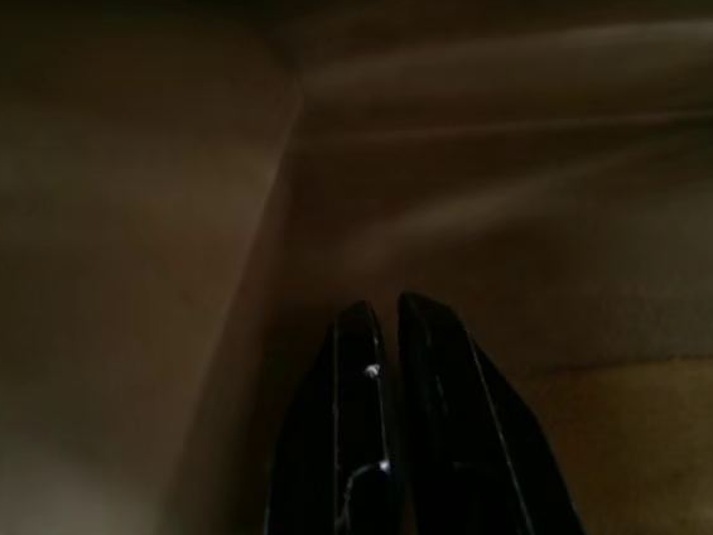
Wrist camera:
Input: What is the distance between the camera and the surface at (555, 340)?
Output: 10.3 centimeters
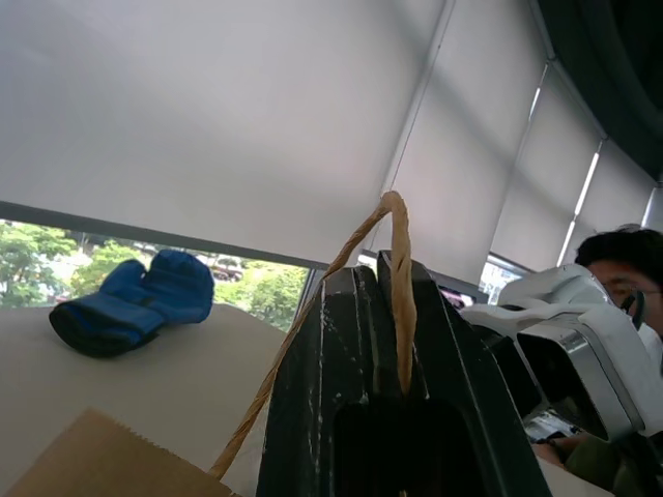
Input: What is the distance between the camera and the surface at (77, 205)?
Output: 73.0 centimeters
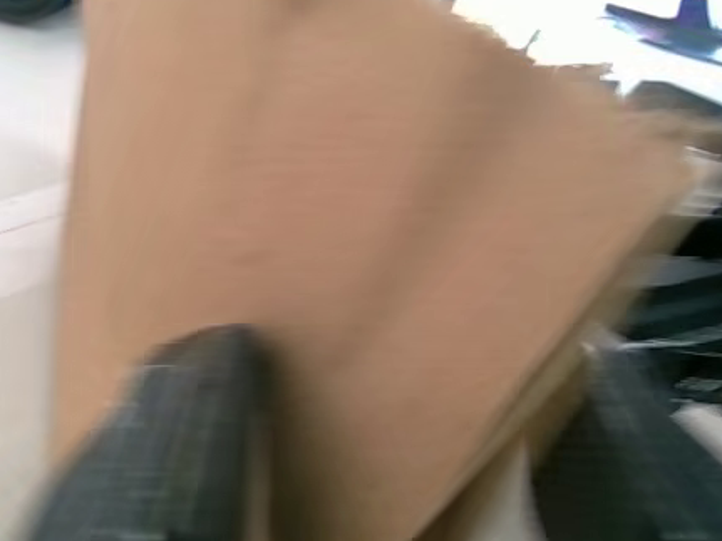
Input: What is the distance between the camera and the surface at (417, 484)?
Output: 7.3 centimeters
